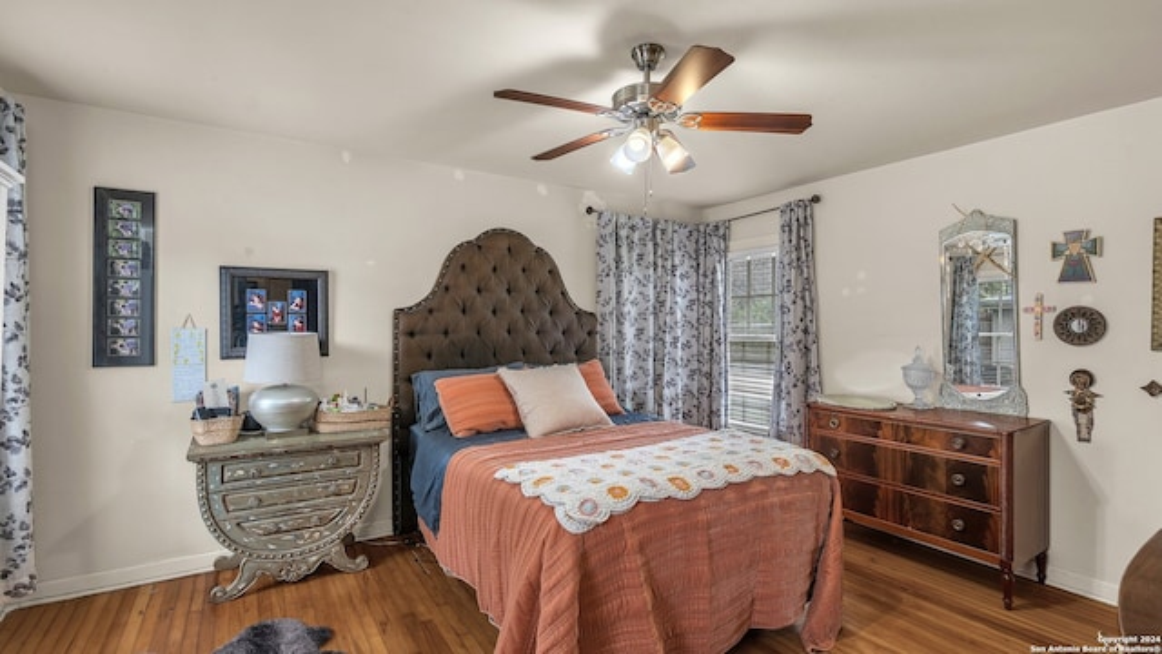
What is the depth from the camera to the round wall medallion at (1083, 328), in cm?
279.9
